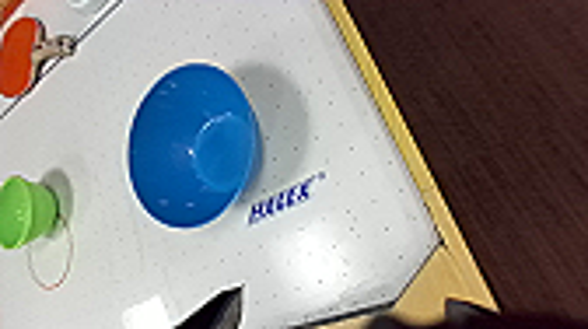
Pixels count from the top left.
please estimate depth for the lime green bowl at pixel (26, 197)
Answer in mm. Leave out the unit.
484
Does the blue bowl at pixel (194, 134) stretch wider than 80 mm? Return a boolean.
true
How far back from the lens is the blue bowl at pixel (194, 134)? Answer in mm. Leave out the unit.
371
